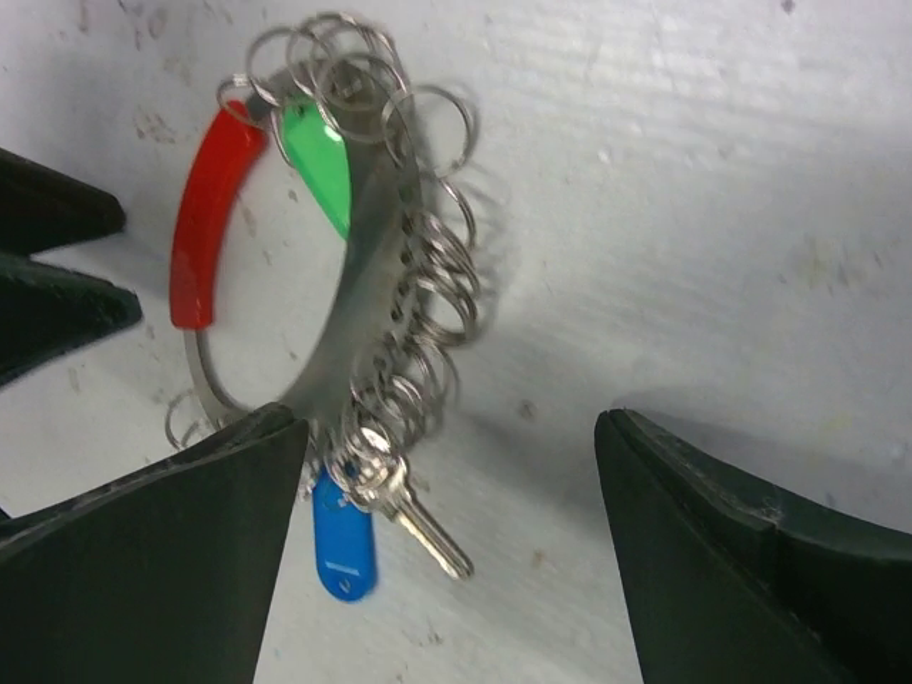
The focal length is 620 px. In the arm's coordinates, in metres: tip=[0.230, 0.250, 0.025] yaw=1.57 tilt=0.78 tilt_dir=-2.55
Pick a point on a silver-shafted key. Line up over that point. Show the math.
Silver-shafted key: pixel (391, 499)
Spot straight below the gripper: (486, 392)
Error right in the picture: about -0.032 m
Error up in the picture: about -0.040 m
Picture right, in the arm's axes = (cos(yaw), sin(yaw)) = (cos(1.57), sin(1.57)) = (0.001, 1.000)
Picture up, in the arm's axes = (-sin(yaw), cos(yaw)) = (-1.000, 0.001)
Move = error right * picture right + error up * picture up = -0.032 * (0.001, 1.000) + (-0.040) * (-1.000, 0.001) = (0.040, -0.032) m
Goal = tip + move = (0.230, 0.250) + (0.040, -0.032) = (0.270, 0.218) m
Distance to move = sqrt(0.040^2 + (-0.032)^2) = 0.051 m
Lined up to begin with (within 0.02 m)? 0.051 >= 0.02, so no
